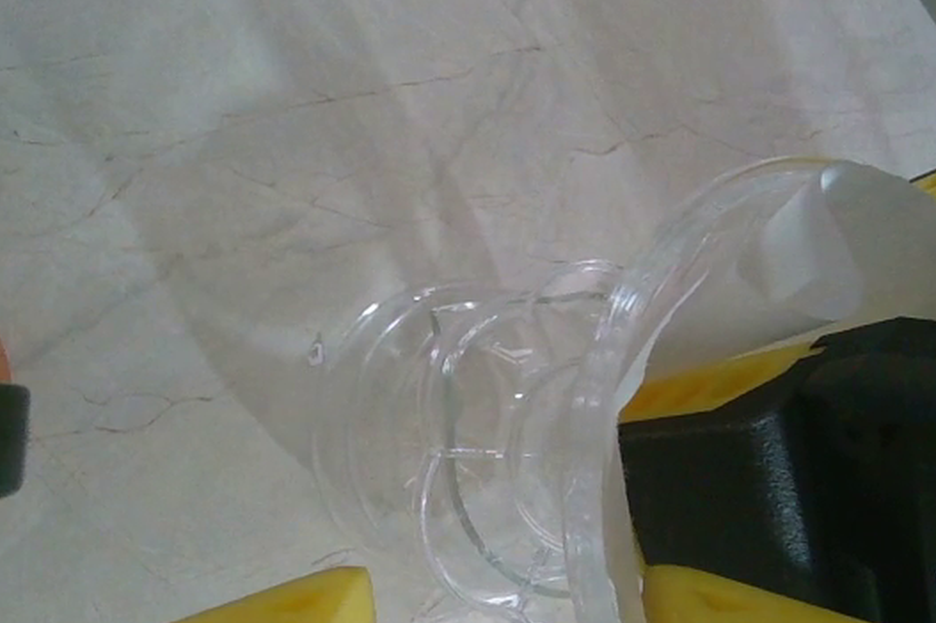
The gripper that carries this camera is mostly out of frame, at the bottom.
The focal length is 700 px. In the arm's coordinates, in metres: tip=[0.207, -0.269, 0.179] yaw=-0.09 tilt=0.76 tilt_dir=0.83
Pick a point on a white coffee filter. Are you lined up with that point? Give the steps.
White coffee filter: at (849, 240)
Going straight down, the gripper lands at: (263, 499)
Gap right in the image: about 0.086 m
Gap up in the image: about 0.062 m
Image right, in the arm's axes = (cos(yaw), sin(yaw)) = (cos(-0.09), sin(-0.09)) = (0.996, -0.090)
Image up, in the arm's axes = (-sin(yaw), cos(yaw)) = (0.090, 0.996)
Move = gap right * image right + gap up * image up = 0.086 * (0.996, -0.090) + 0.062 * (0.090, 0.996) = (0.091, 0.054) m
Target = tip + move = (0.207, -0.269) + (0.091, 0.054) = (0.298, -0.215) m
Distance to move = sqrt(0.091^2 + 0.054^2) = 0.106 m
Lined up (within 0.02 m)? 0.106 >= 0.02, so no
